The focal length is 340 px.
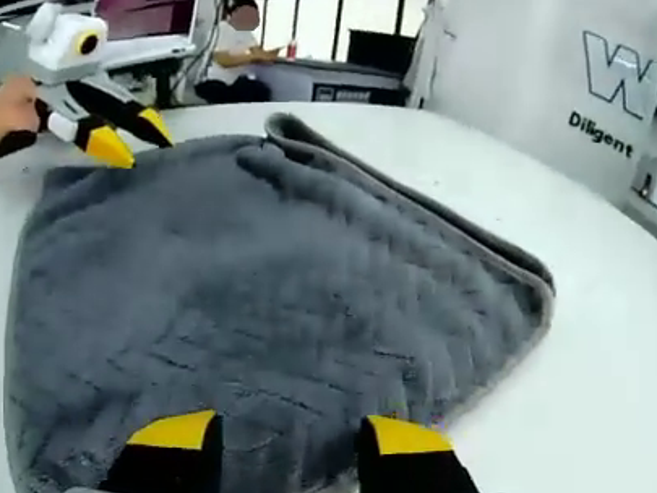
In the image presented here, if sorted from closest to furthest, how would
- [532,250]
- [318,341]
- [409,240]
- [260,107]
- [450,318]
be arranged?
1. [318,341]
2. [450,318]
3. [409,240]
4. [532,250]
5. [260,107]

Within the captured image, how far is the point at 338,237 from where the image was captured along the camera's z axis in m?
0.256

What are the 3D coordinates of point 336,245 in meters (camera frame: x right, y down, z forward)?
(0.006, -0.001, 0.247)

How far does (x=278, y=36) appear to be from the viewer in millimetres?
4808

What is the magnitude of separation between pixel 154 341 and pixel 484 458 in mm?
173

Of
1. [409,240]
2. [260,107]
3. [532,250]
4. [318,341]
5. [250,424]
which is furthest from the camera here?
[260,107]

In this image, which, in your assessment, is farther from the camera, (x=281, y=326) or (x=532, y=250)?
(x=532, y=250)

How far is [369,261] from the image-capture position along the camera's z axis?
234 millimetres

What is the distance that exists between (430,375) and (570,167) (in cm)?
256.7

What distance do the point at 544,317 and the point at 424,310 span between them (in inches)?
3.99

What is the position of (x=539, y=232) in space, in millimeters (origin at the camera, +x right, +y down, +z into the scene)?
(263, -19, 368)

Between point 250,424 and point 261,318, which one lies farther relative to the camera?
point 261,318

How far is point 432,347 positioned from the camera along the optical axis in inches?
6.98

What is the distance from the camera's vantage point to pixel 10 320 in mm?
132

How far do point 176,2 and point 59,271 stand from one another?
563mm

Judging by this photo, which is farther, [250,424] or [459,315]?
[459,315]

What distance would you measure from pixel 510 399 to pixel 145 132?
371mm

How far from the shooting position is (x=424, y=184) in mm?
418

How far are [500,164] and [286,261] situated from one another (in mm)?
587

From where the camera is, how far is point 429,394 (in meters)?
0.151

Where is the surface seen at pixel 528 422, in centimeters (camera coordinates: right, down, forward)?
(11.6, 9.5, 15.0)

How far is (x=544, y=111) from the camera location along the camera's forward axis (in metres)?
1.969

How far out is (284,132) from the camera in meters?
0.370
